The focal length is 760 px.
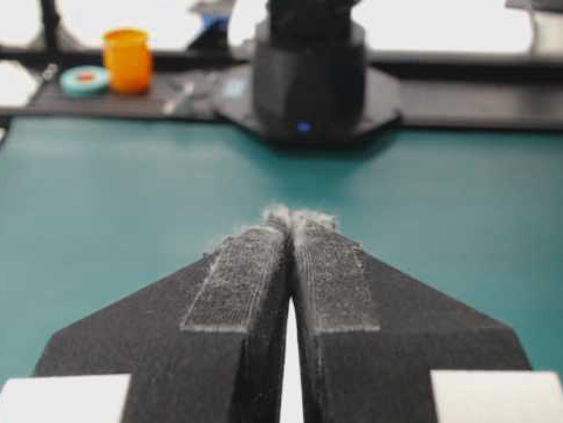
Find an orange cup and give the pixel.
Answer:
(128, 56)

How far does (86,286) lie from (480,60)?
0.542m

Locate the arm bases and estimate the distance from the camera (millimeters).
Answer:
(309, 56), 688 millimeters

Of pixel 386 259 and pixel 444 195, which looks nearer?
pixel 386 259

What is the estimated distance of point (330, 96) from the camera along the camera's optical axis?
0.714 metres

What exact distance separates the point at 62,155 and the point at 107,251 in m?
0.165

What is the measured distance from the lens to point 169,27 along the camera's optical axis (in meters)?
0.947

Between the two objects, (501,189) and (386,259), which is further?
(501,189)

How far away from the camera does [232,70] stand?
81.7 centimetres

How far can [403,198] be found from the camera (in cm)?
68.1

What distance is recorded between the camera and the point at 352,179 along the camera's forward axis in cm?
70.6

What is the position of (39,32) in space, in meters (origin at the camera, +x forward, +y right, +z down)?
(0.915, -0.289, -0.214)

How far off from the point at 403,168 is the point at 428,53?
0.227 metres

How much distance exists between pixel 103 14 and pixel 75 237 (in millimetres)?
798

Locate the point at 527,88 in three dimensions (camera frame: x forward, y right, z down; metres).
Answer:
(0.865, 0.282, -0.141)

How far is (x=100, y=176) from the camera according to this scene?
2.304ft

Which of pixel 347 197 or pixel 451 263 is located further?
pixel 347 197

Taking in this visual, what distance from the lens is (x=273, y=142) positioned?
2.513 feet

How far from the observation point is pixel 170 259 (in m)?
0.601
